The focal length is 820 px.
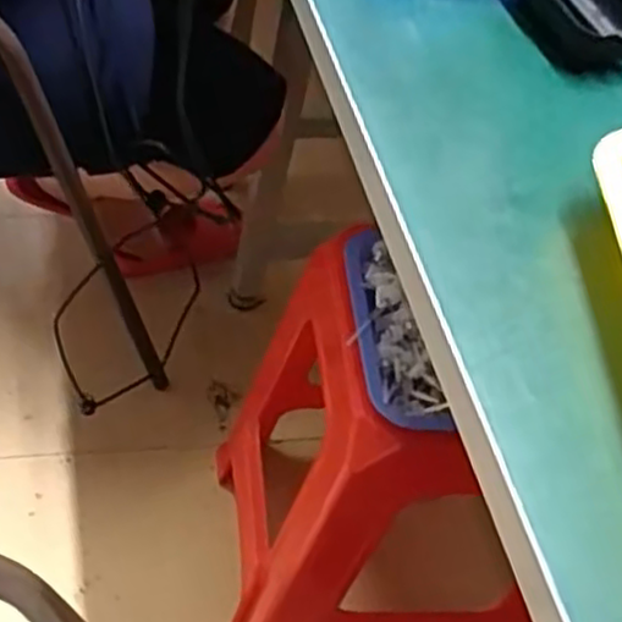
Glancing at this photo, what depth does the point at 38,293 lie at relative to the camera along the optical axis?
136.4 centimetres

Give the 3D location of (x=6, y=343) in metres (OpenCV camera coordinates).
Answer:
(-0.459, 0.050, 1.189)

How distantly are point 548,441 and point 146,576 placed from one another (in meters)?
0.783

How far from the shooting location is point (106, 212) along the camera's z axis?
1256mm

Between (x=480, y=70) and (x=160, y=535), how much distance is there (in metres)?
0.744

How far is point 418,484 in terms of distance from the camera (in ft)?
2.289

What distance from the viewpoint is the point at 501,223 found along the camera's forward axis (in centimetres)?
44.0

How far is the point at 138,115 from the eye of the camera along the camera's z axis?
109.0 cm

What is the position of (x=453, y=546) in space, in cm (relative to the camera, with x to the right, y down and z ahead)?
(14.6, 24.7, 84.4)

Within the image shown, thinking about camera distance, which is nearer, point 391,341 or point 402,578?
point 391,341

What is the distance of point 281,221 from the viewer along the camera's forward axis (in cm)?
138.9

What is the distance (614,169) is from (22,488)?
0.877 m

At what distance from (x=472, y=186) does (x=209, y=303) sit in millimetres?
952

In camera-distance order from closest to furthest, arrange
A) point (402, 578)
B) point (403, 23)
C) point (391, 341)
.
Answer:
1. point (403, 23)
2. point (391, 341)
3. point (402, 578)

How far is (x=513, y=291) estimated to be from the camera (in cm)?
40.6

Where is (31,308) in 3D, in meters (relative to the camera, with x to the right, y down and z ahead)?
(-0.467, -0.002, 1.328)

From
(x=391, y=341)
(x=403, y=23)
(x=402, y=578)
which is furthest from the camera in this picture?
(x=402, y=578)

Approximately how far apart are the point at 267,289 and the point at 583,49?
841mm

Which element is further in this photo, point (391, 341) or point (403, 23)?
point (391, 341)

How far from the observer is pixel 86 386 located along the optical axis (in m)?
1.050

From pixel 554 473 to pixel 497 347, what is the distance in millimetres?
64

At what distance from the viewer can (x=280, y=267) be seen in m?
1.364
